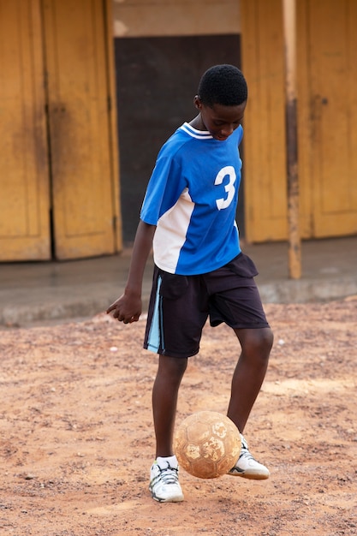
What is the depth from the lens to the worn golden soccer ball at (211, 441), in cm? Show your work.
Edges: (207, 410), (207, 479)
Real span parallel to the image plane ≈ 27.4 cm
Span in pixels = 479 - 410 = 69 px
Focal length ≈ 1900 px
Distance = focal length · real span / span in pixels = 1900 · 27.4 / 69 = 754.5 cm
